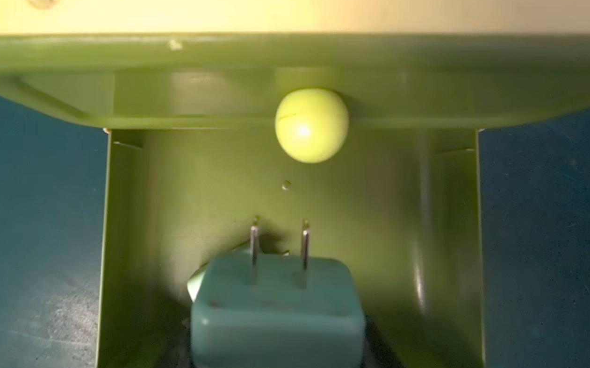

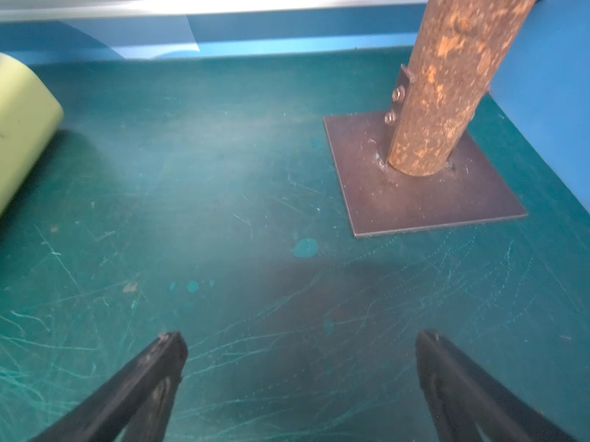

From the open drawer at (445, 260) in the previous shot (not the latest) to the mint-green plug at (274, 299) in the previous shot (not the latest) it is 171mm.
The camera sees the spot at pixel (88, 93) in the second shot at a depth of 321mm.
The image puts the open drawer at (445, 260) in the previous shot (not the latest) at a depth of 215mm.
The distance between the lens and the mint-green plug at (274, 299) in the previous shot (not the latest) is 77mm.
